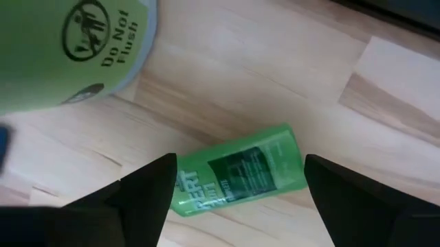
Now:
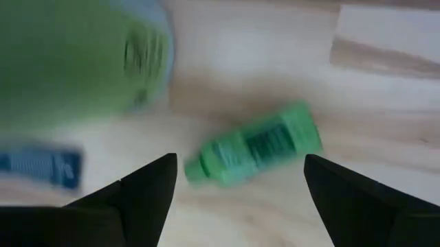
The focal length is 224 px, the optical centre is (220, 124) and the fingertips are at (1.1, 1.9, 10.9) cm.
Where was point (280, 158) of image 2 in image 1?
[255, 193]
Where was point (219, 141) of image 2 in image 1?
[181, 165]
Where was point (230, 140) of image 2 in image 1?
[198, 160]
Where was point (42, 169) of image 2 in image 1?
out of view
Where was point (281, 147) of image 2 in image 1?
[257, 180]
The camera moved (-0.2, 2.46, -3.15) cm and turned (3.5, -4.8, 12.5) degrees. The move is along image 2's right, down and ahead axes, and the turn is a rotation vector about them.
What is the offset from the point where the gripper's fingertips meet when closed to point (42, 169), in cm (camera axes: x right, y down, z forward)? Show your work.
Match in image 1: out of view, so can't triangulate
Depth by eye ≈ 21.2 cm
Right of the camera ≈ -17.1 cm
Down from the camera ≈ 4.3 cm
Offset = (right, down, depth) - fingertips = (-17.1, 4.3, 21.2) - (1.1, 1.9, 10.9) = (-18.2, 2.4, 10.3) cm
Is that point where the fingertips would close? no
